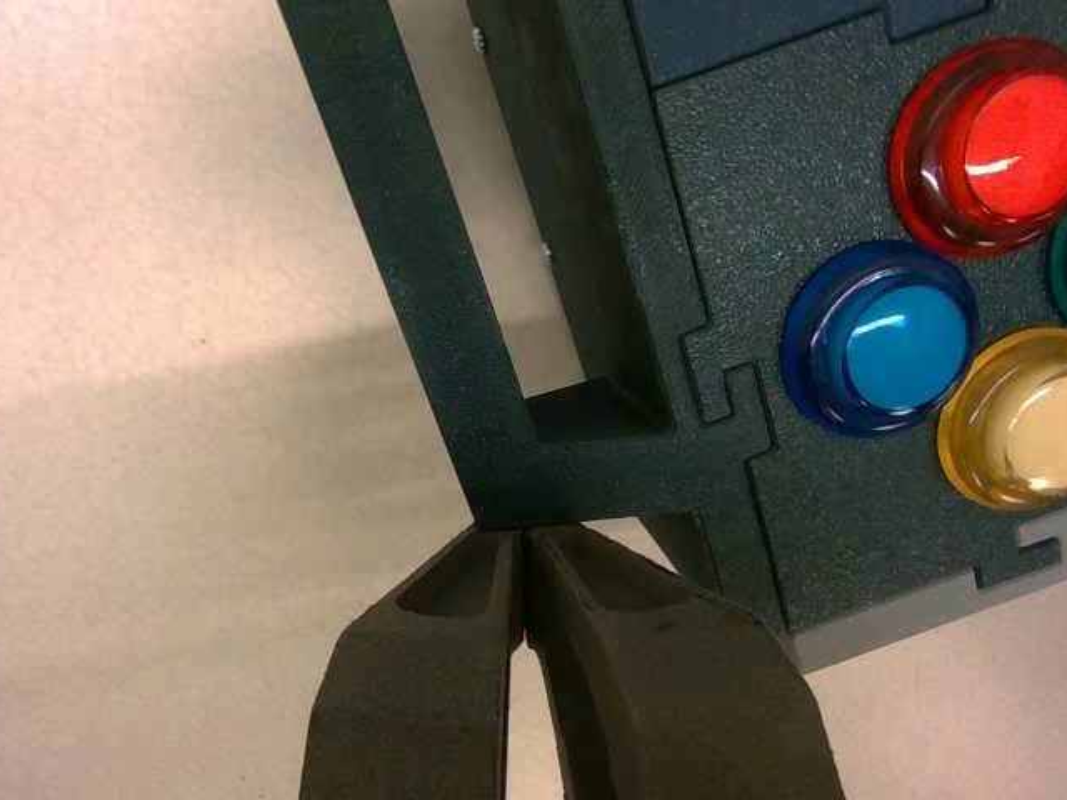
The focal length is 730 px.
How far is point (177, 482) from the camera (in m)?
0.204
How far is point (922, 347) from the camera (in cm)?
11.3
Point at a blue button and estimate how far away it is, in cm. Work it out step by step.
Pixel: (882, 340)
Endpoints: (826, 427), (926, 250)
Size in pixels = sqrt((926 - 826)**2 + (427 - 250)**2) = 203 px
Physical size ~ 3.2 cm
Depth = focal length * physical size / size in pixels = 730 * 3.2 / 203 = 11.5 cm
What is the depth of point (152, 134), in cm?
18.1
